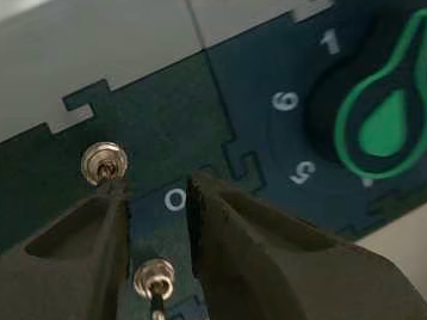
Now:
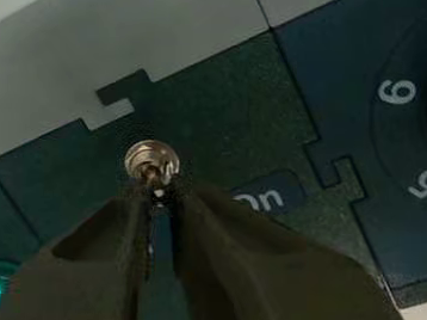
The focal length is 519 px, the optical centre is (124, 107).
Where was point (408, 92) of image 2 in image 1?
[292, 101]
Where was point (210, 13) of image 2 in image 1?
[161, 35]
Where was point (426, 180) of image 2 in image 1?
[302, 170]
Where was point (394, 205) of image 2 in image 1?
[281, 191]
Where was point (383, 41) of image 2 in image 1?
[276, 63]
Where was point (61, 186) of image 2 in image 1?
[18, 190]
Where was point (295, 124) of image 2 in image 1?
[217, 127]
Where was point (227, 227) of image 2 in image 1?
on the gripper
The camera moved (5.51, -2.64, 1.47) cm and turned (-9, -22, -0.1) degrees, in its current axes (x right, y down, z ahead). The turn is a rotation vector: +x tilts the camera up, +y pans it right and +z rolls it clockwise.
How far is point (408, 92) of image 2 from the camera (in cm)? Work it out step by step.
Same point in image 1: (292, 101)
Lens distortion: small
With the camera's turn undone = (292, 101) rotated by (9, 22, 0.1) degrees = (565, 6)
Shift in x = 565 − 408 = 157 px
Pixels from centre = 565 − 124 = 441 px
Depth = (focal length × move right − pixels from centre × move ahead) / shift = (519 × 5.51 − 441 × 1.47) / 157 = (2859.69 − 648.27) / 157 = 2211.42 / 157 = 14.1 cm
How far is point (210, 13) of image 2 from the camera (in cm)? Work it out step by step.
Same point in image 1: (161, 35)
Lens distortion: small
With the camera's turn undone = (161, 35) rotated by (9, 22, 0.1) degrees = (385, -65)
Shift in x = 385 − 210 = 175 px
Pixels from centre = 385 − 124 = 261 px
Depth = (focal length × move right − pixels from centre × move ahead) / shift = (519 × 5.51 − 261 × 1.47) / 175 = (2859.69 − 383.67) / 175 = 2476.02 / 175 = 14.1 cm
